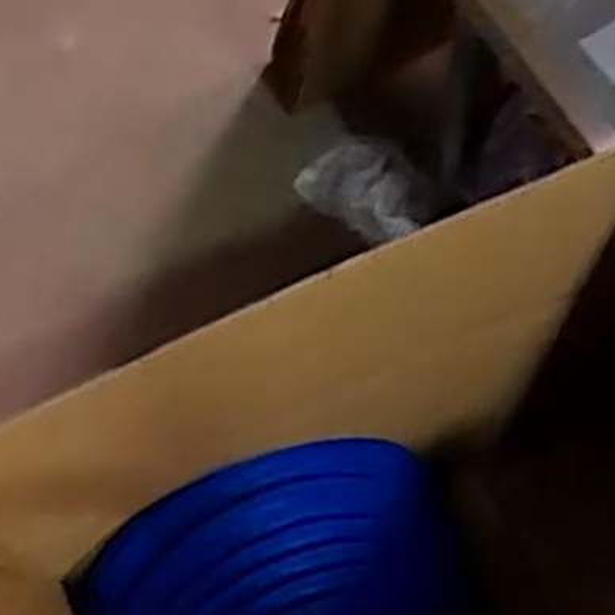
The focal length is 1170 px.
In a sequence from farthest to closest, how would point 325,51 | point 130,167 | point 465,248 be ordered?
point 130,167 > point 325,51 > point 465,248

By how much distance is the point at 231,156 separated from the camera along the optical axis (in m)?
1.403

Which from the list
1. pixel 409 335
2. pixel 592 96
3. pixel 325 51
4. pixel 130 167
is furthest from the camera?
pixel 130 167

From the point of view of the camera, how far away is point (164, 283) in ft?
4.369

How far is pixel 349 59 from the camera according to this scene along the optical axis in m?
1.294

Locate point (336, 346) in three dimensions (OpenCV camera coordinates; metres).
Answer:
(0.020, 0.027, 0.795)

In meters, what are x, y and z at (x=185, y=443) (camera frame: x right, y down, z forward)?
(-0.090, 0.100, 0.858)

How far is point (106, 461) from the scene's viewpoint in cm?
82.1

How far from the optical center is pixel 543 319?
2.747 ft

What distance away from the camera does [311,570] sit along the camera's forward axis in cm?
90.9

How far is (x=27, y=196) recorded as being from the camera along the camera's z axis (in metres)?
1.393

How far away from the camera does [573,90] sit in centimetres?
89.8

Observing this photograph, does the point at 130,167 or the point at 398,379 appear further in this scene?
the point at 130,167

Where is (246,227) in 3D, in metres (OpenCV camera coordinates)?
(-0.070, -0.091, 1.357)

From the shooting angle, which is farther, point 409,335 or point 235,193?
point 235,193

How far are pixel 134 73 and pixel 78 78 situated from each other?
0.274 feet

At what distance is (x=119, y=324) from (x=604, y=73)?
61.3 centimetres

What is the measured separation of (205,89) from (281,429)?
69.0 centimetres

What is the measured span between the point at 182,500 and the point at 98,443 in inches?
5.58

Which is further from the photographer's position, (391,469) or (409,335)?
(391,469)

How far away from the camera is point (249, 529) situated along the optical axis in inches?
35.80

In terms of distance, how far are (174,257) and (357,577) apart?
551 mm

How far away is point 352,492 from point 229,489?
9.7cm
